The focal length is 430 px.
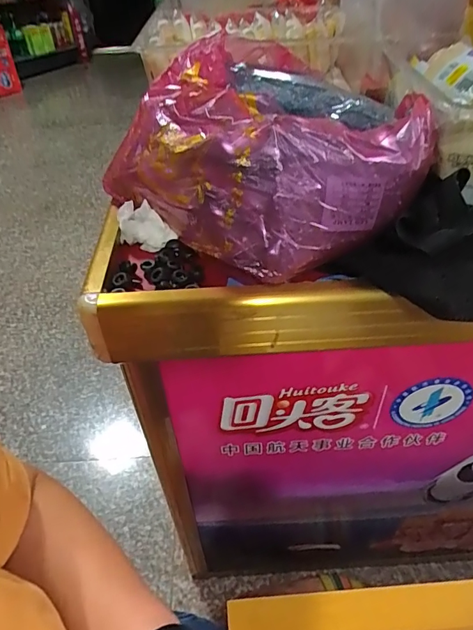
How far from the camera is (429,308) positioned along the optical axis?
316 millimetres

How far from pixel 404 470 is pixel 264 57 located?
54.0 cm

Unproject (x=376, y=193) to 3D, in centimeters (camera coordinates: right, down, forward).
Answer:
(10.8, -9.5, 33.7)

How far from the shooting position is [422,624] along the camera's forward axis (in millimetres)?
356

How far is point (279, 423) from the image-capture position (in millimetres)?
483

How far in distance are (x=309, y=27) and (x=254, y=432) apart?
58.8 cm

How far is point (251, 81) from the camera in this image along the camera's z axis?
42.0 centimetres

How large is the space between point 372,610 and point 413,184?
0.355 metres

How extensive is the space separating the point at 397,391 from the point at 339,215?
21.8cm

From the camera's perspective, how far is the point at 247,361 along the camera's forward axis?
1.313 feet

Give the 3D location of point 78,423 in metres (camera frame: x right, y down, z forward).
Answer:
(-0.373, 0.257, 1.022)

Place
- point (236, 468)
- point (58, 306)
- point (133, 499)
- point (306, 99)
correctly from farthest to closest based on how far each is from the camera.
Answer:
1. point (58, 306)
2. point (133, 499)
3. point (236, 468)
4. point (306, 99)

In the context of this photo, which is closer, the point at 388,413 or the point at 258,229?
the point at 258,229

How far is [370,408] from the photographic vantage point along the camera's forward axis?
47.3 centimetres

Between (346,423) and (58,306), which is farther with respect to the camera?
(58,306)

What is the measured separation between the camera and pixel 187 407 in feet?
1.504

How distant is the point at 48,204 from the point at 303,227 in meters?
1.573

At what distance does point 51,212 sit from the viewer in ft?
5.334

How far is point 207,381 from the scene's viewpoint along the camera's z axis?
424 millimetres

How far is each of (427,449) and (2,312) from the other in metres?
1.174

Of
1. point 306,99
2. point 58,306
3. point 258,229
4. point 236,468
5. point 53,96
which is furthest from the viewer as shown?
point 53,96

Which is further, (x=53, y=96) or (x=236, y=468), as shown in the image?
(x=53, y=96)

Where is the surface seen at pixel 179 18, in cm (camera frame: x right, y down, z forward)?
(-9.4, -49.6, 72.4)
